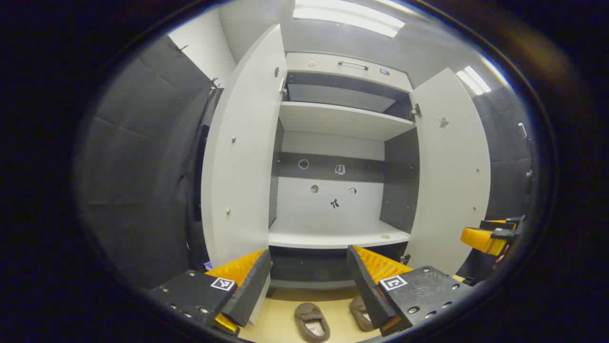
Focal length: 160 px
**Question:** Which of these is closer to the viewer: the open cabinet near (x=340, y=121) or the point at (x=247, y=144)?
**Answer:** point at (x=247, y=144)

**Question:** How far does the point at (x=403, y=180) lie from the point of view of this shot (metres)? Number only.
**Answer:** 0.48

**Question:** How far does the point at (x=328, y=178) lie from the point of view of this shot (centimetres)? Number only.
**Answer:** 61

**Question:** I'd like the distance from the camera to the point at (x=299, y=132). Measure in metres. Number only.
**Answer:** 0.62

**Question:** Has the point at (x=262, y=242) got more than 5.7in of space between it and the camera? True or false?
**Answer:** True

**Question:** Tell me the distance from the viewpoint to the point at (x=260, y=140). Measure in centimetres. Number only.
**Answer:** 29

